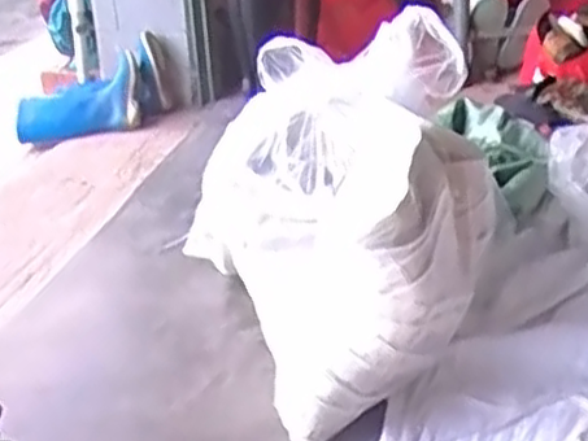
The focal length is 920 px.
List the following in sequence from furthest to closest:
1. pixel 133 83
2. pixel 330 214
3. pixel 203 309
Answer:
pixel 133 83
pixel 203 309
pixel 330 214

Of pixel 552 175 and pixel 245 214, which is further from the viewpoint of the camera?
pixel 552 175

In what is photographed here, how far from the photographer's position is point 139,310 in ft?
5.251

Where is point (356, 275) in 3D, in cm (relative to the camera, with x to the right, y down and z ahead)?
(8.4, 7.4, 123.2)

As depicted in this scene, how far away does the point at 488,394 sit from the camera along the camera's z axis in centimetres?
132.4

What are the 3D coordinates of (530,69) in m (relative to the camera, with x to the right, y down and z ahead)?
(0.666, -0.427, 2.596)

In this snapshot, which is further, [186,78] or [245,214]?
[186,78]

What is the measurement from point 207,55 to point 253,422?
1648mm

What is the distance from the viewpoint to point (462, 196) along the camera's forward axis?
134.8cm

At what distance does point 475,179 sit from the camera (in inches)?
53.67

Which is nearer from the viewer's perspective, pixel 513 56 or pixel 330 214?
pixel 330 214

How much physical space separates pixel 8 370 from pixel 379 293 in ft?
2.048

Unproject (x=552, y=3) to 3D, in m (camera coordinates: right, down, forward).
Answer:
(0.774, -0.652, 2.758)

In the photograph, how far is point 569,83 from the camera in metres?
2.441

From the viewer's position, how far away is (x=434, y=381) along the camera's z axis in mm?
1367

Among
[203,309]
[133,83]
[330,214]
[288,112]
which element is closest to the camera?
[330,214]

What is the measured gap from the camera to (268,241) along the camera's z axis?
1.357 meters

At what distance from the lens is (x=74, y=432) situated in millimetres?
1305

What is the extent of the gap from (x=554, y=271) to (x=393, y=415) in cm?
54.1

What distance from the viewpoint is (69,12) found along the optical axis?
2.725 m

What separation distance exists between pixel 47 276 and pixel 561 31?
1.505 meters

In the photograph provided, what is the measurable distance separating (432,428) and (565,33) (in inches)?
60.26

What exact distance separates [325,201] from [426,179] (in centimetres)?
14.1
